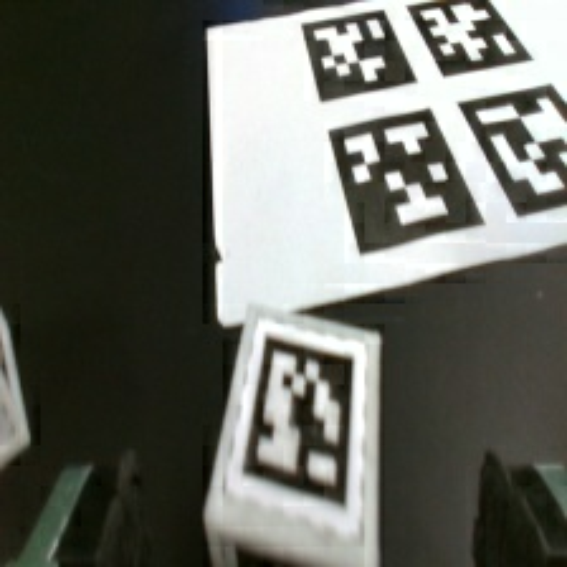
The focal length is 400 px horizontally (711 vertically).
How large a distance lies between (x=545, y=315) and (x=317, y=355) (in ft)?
0.31

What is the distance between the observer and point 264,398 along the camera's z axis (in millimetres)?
71

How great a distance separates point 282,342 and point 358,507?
23mm

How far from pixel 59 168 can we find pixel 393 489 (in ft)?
0.51

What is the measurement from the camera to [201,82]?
7.94 inches

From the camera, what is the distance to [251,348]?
0.08 meters

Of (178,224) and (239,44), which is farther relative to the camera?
(239,44)

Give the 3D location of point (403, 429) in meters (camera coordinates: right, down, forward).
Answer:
(0.033, 0.024, 0.113)

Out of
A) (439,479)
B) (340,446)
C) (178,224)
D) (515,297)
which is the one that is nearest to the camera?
(340,446)

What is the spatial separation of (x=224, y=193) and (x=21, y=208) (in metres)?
0.08

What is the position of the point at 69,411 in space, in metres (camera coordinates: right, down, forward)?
(-0.065, 0.022, 0.120)

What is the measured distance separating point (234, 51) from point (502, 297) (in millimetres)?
148

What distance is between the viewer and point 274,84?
0.20 m

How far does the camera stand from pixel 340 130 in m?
0.18

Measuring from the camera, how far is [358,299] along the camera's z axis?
0.441ft

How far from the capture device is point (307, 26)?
22.4 centimetres

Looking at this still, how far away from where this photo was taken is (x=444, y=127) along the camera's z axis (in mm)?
177

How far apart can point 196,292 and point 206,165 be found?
4.4 centimetres

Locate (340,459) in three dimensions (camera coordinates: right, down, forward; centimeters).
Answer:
(0.9, 1.7, 6.6)

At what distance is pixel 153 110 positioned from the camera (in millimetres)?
192

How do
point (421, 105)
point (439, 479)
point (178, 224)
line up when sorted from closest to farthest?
point (439, 479)
point (178, 224)
point (421, 105)

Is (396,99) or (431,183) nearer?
(431,183)
